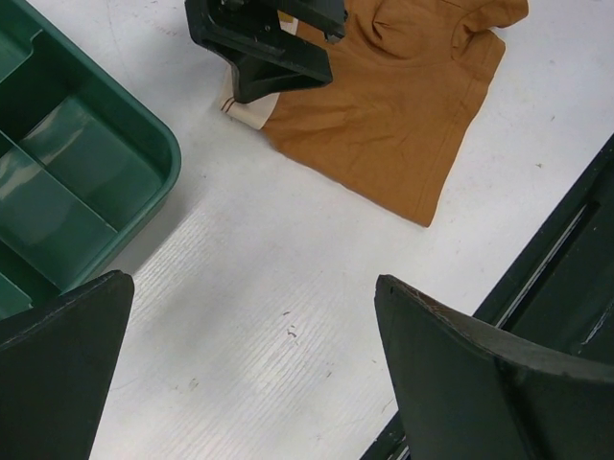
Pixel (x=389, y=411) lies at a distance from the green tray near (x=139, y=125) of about 287mm.
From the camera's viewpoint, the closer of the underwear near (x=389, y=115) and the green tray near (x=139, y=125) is the green tray.
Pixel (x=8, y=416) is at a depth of 74mm.
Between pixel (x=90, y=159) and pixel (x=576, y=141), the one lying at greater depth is pixel (x=576, y=141).
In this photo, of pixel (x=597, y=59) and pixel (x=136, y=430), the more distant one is pixel (x=597, y=59).
